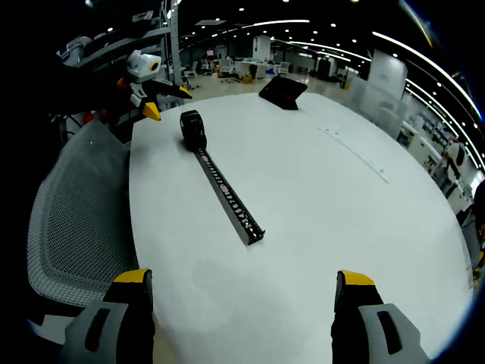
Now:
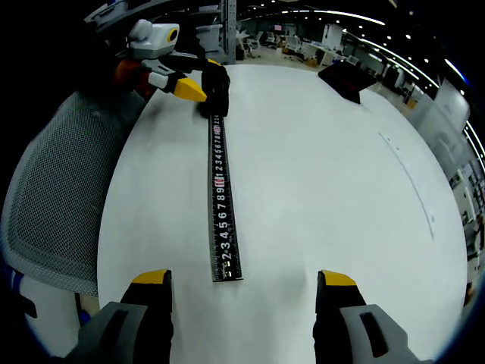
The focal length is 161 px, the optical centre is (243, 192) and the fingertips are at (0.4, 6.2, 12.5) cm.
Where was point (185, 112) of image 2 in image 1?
[170, 145]
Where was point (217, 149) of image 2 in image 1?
[212, 171]
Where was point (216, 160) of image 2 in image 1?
[215, 177]
